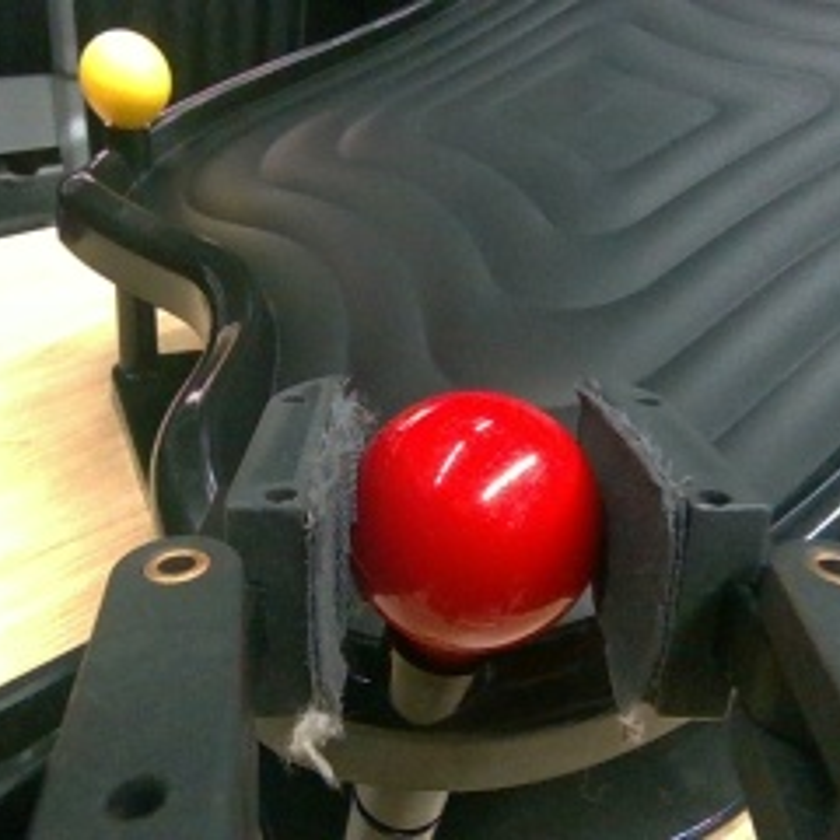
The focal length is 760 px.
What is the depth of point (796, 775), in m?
0.064
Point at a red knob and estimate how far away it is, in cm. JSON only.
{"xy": [477, 519], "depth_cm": 8.2}
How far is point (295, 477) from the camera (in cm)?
7.7
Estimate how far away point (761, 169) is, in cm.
20.4
